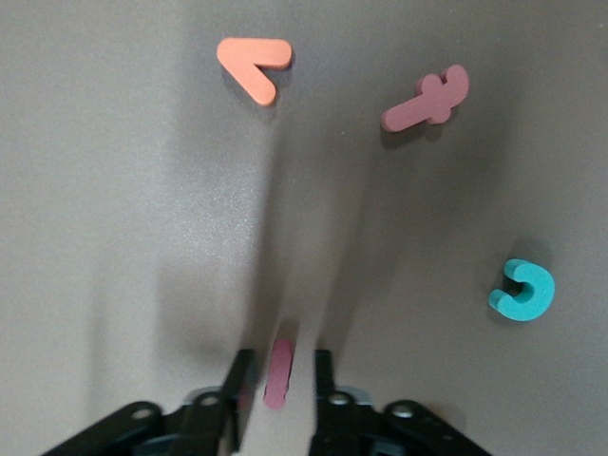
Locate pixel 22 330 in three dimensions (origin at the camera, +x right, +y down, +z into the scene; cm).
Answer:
(-11.7, 4.0, 15.0)

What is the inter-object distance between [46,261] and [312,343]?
112 mm

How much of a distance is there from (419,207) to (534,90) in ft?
0.204

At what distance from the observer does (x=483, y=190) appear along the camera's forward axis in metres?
0.147

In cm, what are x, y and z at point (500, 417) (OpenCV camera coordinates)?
(8.8, 8.4, 16.6)

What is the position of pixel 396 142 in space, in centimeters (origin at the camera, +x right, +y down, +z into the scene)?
(3.5, -3.5, 14.2)

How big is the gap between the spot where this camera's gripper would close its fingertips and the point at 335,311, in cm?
3.8

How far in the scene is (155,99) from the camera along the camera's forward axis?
0.445 ft

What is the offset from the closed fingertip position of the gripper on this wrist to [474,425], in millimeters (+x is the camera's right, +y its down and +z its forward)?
(87, 26, 2)

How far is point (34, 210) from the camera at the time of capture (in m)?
0.141

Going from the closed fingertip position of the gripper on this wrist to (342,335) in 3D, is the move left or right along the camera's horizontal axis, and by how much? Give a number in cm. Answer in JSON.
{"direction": "right", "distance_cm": 2.5}

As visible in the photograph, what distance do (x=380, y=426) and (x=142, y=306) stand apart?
102 mm

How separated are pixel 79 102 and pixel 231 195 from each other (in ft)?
0.213

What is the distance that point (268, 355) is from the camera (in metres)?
0.156

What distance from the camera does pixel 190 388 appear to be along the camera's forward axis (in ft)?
0.516

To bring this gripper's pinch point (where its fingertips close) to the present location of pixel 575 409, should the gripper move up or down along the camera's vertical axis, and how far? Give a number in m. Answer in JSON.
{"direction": "down", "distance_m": 0.019}

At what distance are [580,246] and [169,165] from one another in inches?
6.71

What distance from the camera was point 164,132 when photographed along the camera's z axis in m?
0.138

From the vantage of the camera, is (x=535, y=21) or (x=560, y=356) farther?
(x=560, y=356)

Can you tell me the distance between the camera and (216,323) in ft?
0.500

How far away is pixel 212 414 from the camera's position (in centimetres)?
11.0

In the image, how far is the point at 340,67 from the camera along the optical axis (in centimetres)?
13.6

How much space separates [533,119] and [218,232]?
13.1 centimetres
